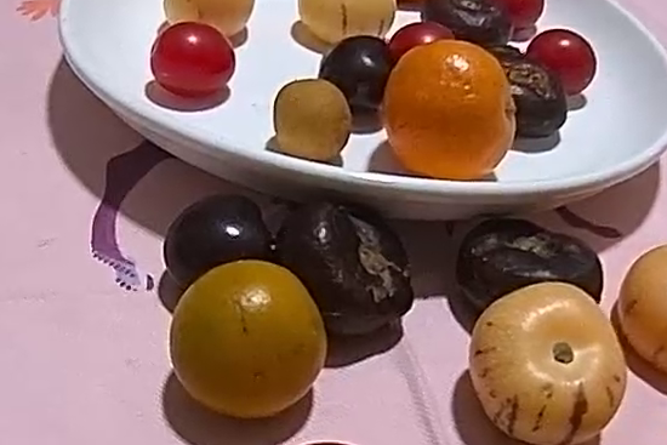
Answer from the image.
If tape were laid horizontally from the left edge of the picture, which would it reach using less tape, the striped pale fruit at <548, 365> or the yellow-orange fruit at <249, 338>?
The yellow-orange fruit

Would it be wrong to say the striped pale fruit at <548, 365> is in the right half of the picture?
No

